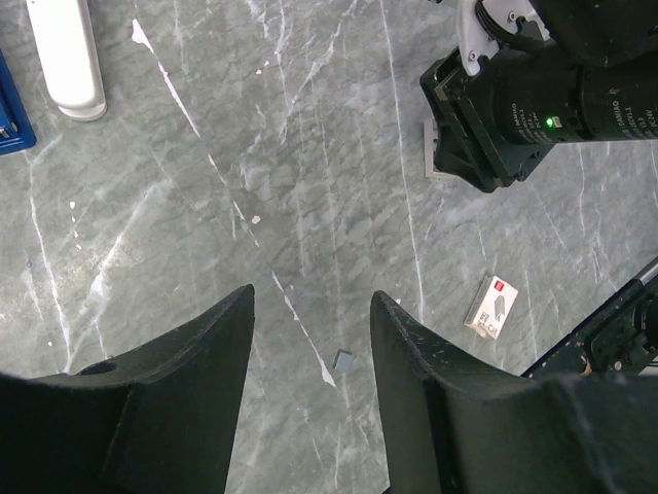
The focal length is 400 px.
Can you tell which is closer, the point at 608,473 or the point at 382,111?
the point at 608,473

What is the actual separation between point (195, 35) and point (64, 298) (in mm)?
219

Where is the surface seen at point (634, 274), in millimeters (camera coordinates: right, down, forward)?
(358, 29, 463)

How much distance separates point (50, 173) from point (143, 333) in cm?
12.8

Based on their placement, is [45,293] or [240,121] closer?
[45,293]

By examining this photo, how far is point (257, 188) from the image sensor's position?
321 millimetres

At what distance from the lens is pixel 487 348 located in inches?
15.21

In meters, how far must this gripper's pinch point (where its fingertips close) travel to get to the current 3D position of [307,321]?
0.184

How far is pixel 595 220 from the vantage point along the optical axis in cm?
44.7

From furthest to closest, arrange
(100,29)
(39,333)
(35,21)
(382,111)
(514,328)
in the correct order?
(514,328) > (382,111) > (100,29) > (39,333) > (35,21)

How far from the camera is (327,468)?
1.072ft

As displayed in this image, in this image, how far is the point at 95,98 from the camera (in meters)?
0.258

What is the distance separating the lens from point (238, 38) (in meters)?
0.323

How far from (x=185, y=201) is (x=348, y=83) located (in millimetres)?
174

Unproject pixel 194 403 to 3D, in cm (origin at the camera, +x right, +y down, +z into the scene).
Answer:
(-2.8, 3.3, 8.5)

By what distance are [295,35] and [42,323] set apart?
0.293 meters

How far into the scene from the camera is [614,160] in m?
0.463

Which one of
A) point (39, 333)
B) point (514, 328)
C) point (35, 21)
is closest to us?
point (35, 21)

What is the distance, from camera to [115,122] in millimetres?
289

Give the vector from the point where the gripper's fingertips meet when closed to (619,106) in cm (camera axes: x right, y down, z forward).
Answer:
(14.3, -8.5, 3.8)

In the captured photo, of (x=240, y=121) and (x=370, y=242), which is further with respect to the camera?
(x=370, y=242)

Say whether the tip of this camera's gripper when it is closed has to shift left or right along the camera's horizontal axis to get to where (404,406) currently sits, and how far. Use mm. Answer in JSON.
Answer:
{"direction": "right", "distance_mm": 22}

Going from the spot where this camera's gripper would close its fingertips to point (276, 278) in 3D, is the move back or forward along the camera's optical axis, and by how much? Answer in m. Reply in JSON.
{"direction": "forward", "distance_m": 0.172}

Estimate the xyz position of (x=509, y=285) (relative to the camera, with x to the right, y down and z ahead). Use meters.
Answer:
(0.171, 0.034, 0.378)

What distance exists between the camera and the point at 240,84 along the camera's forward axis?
0.321 meters

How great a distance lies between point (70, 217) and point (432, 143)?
30.4 centimetres

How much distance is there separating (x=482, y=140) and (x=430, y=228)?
123 mm
